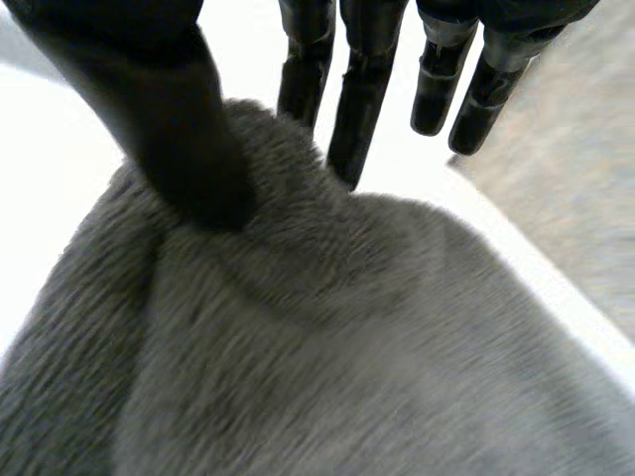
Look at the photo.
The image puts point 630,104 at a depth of 590 mm.
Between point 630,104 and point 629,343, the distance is 358 mm.
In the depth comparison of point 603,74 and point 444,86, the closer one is point 444,86.
